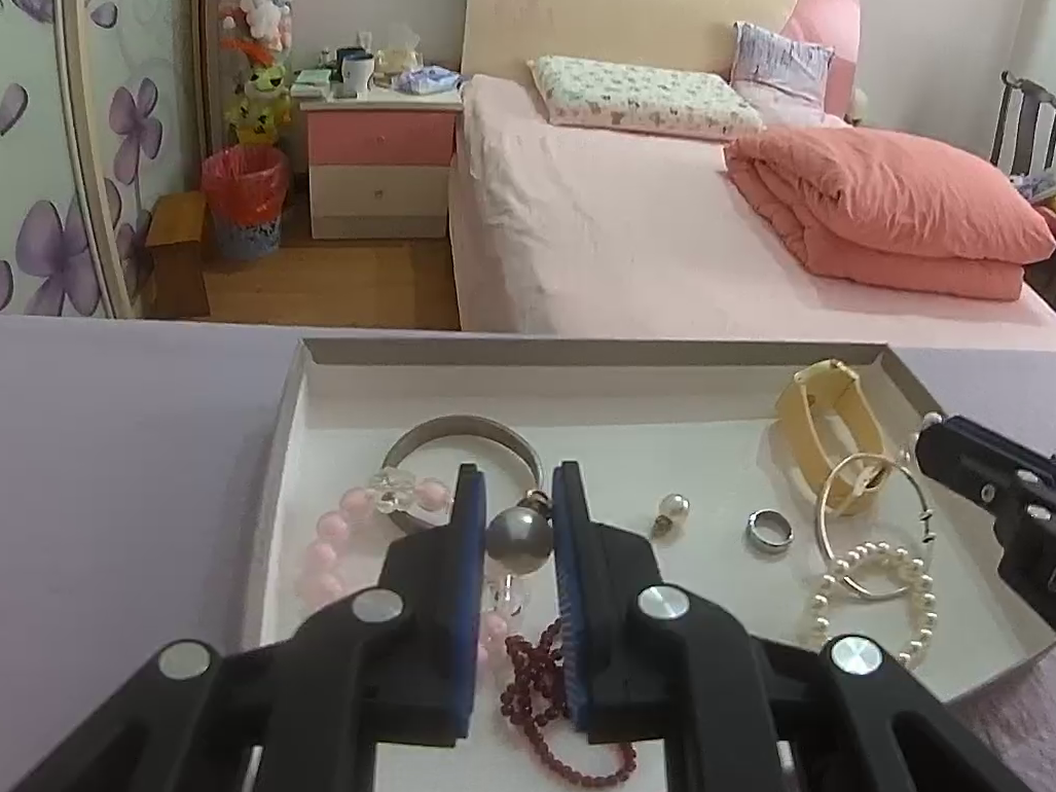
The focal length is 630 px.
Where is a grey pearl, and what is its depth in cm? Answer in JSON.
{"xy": [518, 538], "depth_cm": 12.1}
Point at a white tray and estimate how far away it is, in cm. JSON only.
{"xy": [655, 418], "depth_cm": 30.7}
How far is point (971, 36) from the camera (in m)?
2.107
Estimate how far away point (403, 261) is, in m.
1.843
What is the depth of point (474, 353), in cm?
29.7
